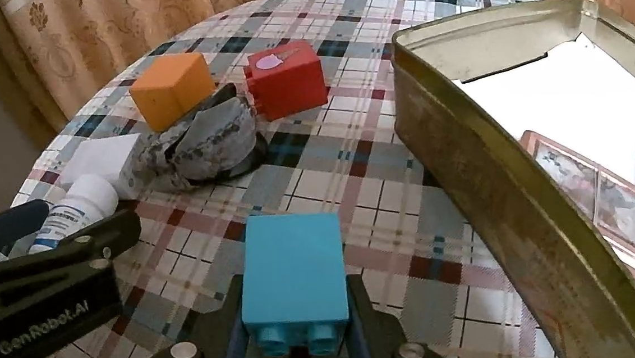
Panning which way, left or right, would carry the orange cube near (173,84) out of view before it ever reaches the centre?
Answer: right
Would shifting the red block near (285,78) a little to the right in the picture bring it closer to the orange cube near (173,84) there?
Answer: no
